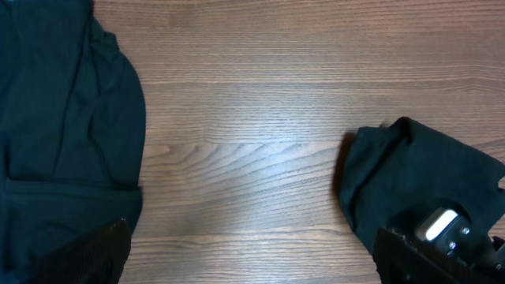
Question: How far would the fingers have to move in a straight line to touch the cloth seen at <400, 196>? Measure in mm. Use a full sentence.
Answer: The distance separating the cloth seen at <400, 196> from the fingertips is 302 mm.

Question: How far does the fabric seen at <72, 107> sit to either side of the jaws? Measure in mm. Use a full sentence.
Answer: The arm's lateral step to align the jaws with the fabric seen at <72, 107> is 222 mm to the left.

Question: Along the line the hand is pointing, how far ahead of the fingertips does the fabric seen at <72, 107> lie? Measure in mm. Use a full sentence.
Answer: The fabric seen at <72, 107> lies ahead of the gripper tips, along the gripper axis, by 229 mm.

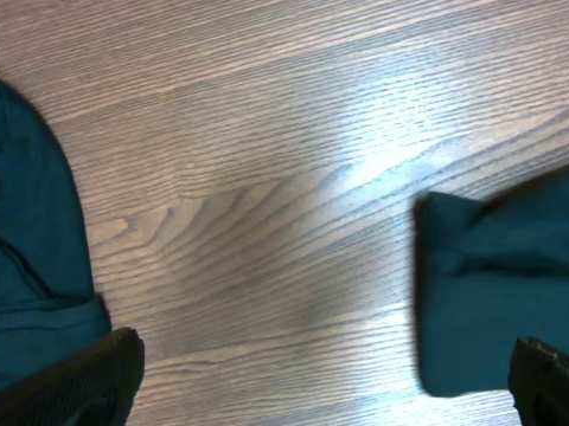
Question: How far would the fingers have to move in a straight line to touch the fabric seen at <27, 317>? Measure in mm. Use a full sentence.
Answer: The distance separating the fabric seen at <27, 317> from the fingertips is 311 mm.

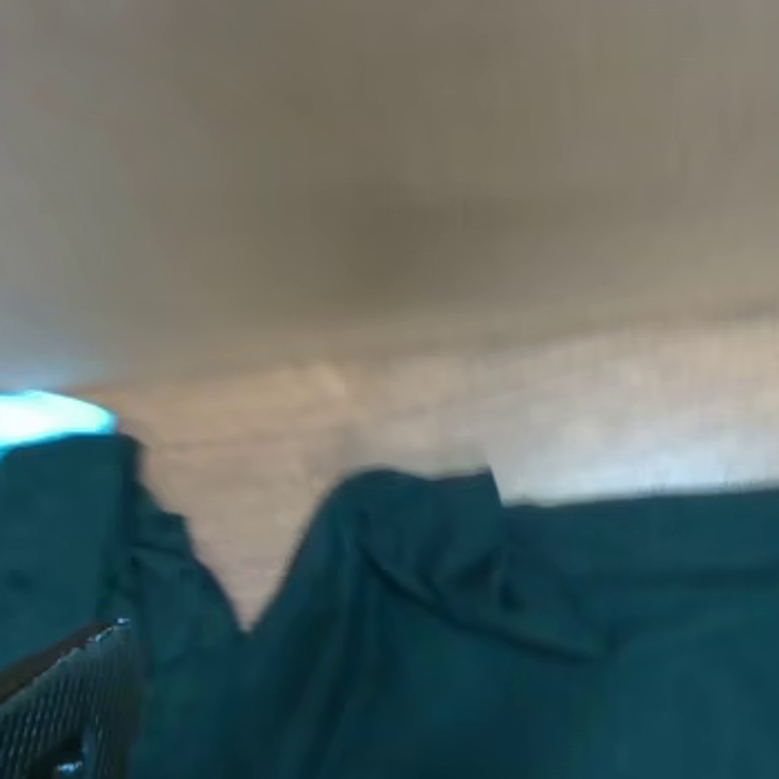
Question: How far would the fingers have to move in a straight line to touch the fabric seen at <510, 653>? Measure in mm. Use a full sentence.
Answer: The distance separating the fabric seen at <510, 653> from the fingertips is 322 mm.

